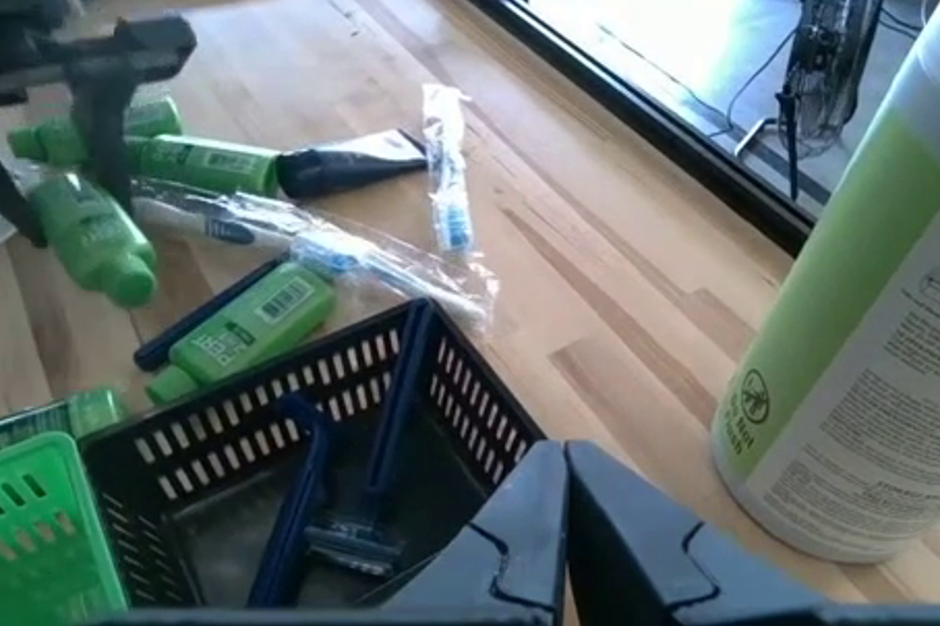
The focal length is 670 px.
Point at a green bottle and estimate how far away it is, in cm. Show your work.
Location: (102, 245)
Opposite edges: (65, 266), (126, 216)
Apparent span = √((126 − 65)² + (266 − 216)²) = 79 px
Physical span ≈ 3.7 cm
Distance from the camera = focal length × physical span / apparent span = 670 × 3.7 / 79 = 31.4 cm
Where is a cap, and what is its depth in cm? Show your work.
Location: (129, 282)
Opposite edges: (118, 305), (141, 259)
Apparent span = √((141 − 118)² + (305 − 259)²) = 51 px
Physical span ≈ 2.5 cm
Distance from the camera = focal length × physical span / apparent span = 670 × 2.5 / 51 = 32.8 cm
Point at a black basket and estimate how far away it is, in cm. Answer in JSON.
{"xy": [193, 465], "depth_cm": 27.5}
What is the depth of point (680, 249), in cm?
41.8
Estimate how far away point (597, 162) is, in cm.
47.2
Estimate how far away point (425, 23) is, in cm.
58.3
